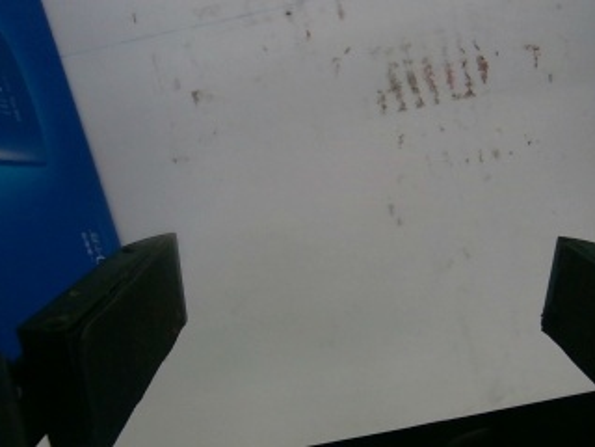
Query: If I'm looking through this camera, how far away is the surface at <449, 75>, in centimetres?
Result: 24.8 centimetres
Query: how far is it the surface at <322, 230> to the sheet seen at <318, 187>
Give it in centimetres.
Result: 2.9 centimetres
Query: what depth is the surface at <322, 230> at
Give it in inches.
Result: 10.6 inches
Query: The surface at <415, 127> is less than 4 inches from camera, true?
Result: No
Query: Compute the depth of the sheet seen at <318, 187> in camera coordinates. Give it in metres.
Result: 0.265 metres
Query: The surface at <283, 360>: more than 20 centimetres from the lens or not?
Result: Yes
